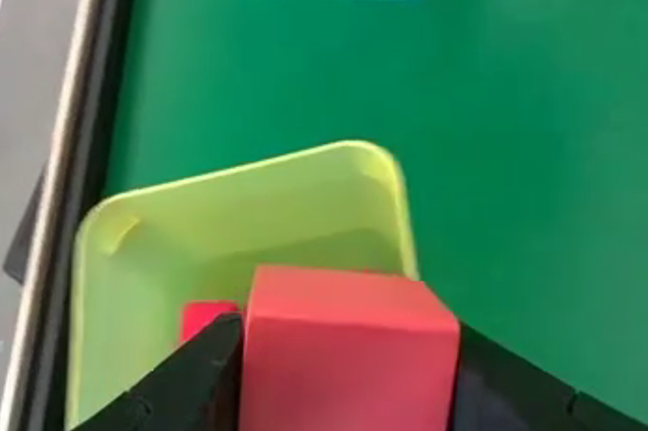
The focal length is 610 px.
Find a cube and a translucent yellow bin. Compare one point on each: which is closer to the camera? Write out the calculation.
Cube: at (351, 332), depth ≈ 8.5 cm
Translucent yellow bin: at (304, 208), depth ≈ 24.9 cm
Comparison: 8.5 < 24.9
Answer: cube
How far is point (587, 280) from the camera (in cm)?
23.6
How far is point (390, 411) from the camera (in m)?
0.09
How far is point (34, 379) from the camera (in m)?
0.29
